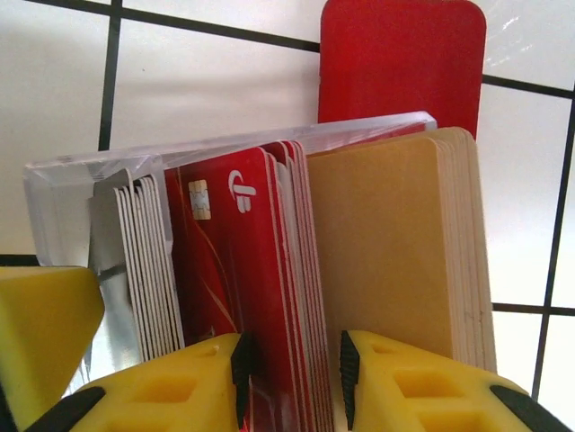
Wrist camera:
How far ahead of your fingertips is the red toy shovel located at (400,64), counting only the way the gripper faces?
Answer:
approximately 7.8 cm
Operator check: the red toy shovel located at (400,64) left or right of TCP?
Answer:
right
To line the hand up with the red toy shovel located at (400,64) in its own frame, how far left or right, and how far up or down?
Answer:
right by 4.0 cm; up by 6.5 cm
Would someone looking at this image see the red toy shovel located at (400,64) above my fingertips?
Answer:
yes
